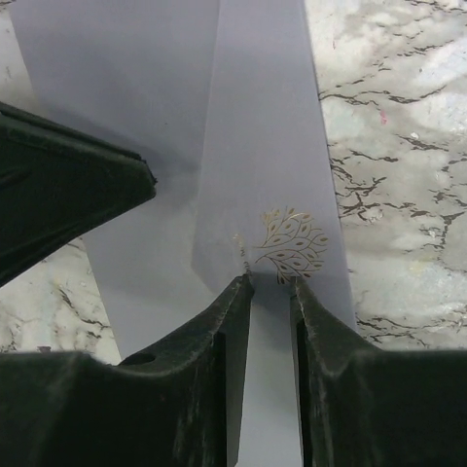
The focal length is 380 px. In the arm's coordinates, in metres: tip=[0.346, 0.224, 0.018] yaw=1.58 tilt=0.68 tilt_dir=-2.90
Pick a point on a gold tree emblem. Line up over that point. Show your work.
Gold tree emblem: at (295, 243)
Spot straight below the gripper: (271, 283)
Error right in the picture: about 0.009 m
Error up in the picture: about 0.016 m
Picture right, in the arm's axes = (cos(yaw), sin(yaw)) = (cos(1.58), sin(1.58)) = (-0.009, 1.000)
Picture up, in the arm's axes = (-sin(yaw), cos(yaw)) = (-1.000, -0.009)
Move = error right * picture right + error up * picture up = 0.009 * (-0.009, 1.000) + 0.016 * (-1.000, -0.009) = (-0.016, 0.009) m
Goal = tip + move = (0.346, 0.224) + (-0.016, 0.009) = (0.330, 0.233) m
Length of the move = sqrt((-0.016)^2 + 0.009^2) = 0.018 m
Lined up before moving (within 0.02 m)? 0.018 < 0.02, so yes
